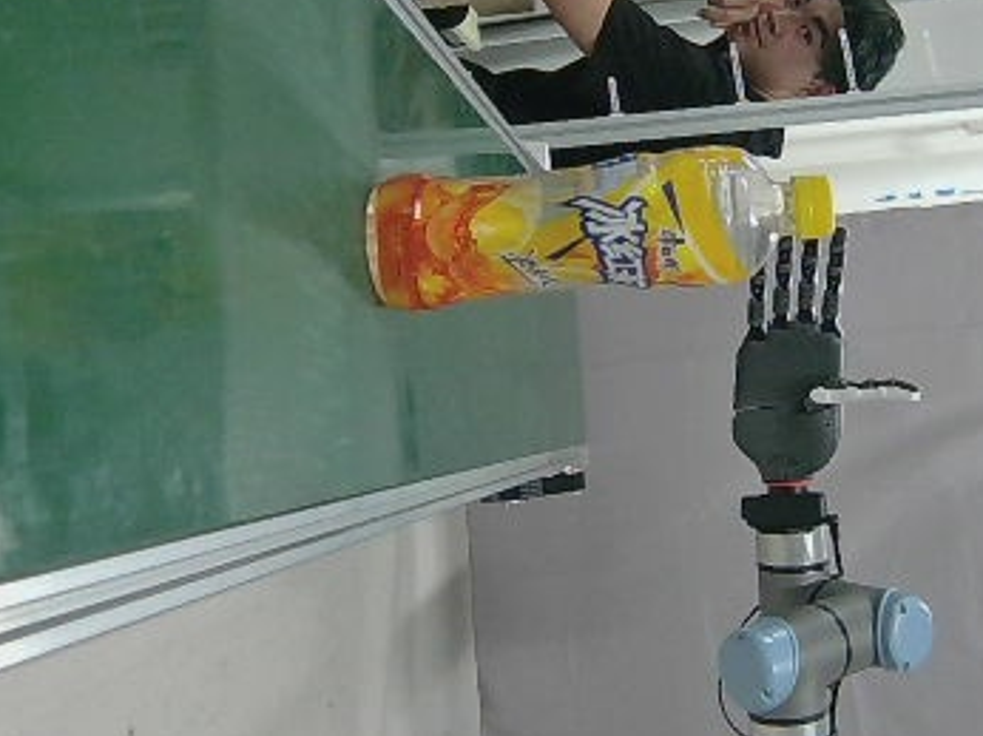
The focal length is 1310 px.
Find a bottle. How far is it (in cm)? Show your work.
Pixel: (694, 217)
Edges: (595, 164), (605, 283)
Span in the image = √((605 − 595)² + (283 − 164)²) = 119 px
True span ≈ 5.8 cm
Depth = focal length × true span / span in the image = 1310 × 5.8 / 119 = 63.8 cm
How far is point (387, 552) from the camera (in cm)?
130.9
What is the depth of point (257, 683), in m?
0.944
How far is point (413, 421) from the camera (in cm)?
66.6
